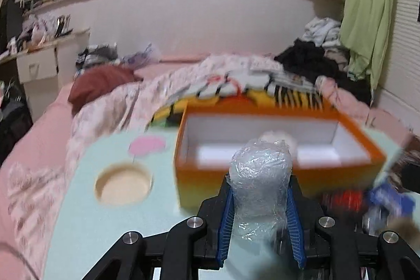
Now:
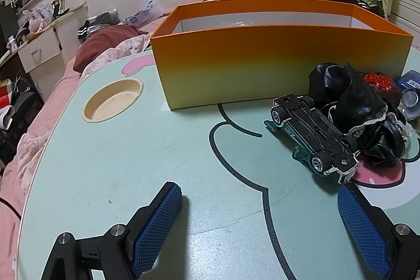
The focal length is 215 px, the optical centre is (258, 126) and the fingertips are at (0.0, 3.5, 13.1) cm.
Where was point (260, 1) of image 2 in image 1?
[264, 111]
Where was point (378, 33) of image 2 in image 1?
[354, 167]
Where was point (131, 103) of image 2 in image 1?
[143, 198]
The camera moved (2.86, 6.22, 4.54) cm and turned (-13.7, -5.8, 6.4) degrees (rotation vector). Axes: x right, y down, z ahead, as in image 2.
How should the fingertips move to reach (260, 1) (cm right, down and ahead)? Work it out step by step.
In image 1: (264, 111)
Lens distortion: too large to triangulate
Estimated depth ≈ 23.5 cm
Right of the camera ≈ 0.2 cm
Down from the camera ≈ -15.5 cm
Offset = (right, down, depth) − fingertips = (0.2, -15.5, 23.5) − (0.0, 3.5, 13.1) = (0.2, -19.0, 10.4) cm
If I closed now, would that point be between the fingertips? no
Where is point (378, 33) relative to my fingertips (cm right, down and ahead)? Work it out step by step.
In image 1: (354, 167)
Lens distortion: too large to triangulate
Estimated depth ≈ 15.3 cm
Right of the camera ≈ 10.5 cm
Down from the camera ≈ -8.1 cm
Offset = (right, down, depth) − fingertips = (10.5, -8.1, 15.3) − (0.0, 3.5, 13.1) = (10.5, -11.6, 2.2) cm
If I closed now, would that point be between the fingertips? no
